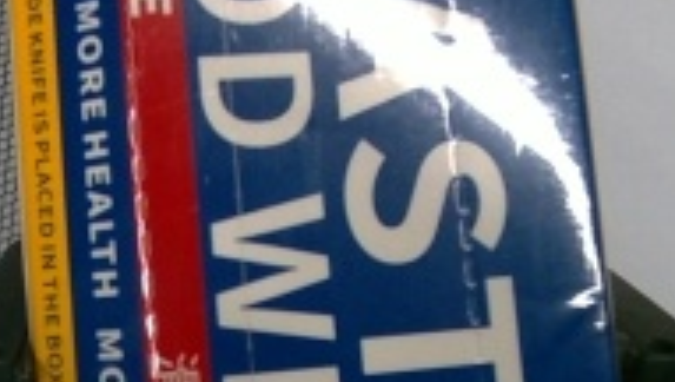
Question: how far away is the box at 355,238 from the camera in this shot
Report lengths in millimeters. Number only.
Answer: 74

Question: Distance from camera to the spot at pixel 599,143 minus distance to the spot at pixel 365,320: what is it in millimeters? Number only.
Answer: 187

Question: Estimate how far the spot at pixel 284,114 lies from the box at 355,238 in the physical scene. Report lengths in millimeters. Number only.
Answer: 14

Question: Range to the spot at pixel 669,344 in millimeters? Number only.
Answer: 81

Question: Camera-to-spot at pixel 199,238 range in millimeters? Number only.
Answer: 71

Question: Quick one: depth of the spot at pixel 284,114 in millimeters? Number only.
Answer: 74

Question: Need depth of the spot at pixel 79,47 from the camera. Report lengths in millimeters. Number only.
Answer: 71

